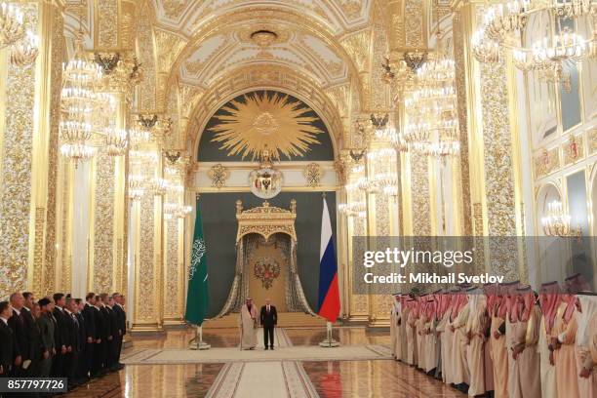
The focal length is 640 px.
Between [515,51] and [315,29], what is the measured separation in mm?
13868

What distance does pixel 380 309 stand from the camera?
1945 cm

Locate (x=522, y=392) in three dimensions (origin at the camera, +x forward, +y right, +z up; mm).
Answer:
(6945, 2423, -2096)

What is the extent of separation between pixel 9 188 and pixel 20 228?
0.60 metres

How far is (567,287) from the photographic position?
6172mm

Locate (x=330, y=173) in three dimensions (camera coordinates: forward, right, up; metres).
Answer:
(28.53, 1.41, 1.15)

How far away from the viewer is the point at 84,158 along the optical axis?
12117 mm

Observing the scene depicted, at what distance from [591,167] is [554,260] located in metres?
1.82

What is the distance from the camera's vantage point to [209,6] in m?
20.1

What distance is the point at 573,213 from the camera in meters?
10.9

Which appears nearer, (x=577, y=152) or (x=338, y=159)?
(x=577, y=152)

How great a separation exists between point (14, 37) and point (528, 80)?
9.02m

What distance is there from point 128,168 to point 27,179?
611cm

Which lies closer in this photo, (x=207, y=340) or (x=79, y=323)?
(x=79, y=323)

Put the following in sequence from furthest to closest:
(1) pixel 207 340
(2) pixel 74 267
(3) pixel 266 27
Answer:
(3) pixel 266 27
(1) pixel 207 340
(2) pixel 74 267

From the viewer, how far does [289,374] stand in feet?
34.8

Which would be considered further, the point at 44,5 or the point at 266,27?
the point at 266,27

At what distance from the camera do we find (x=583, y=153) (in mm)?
10445

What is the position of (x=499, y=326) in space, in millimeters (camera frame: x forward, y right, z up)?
(7422, 2330, -1473)

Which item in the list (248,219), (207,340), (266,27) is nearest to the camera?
(207,340)

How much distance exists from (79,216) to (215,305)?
11.7 m

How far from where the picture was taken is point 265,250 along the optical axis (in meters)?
27.8

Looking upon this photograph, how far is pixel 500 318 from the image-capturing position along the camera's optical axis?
746cm
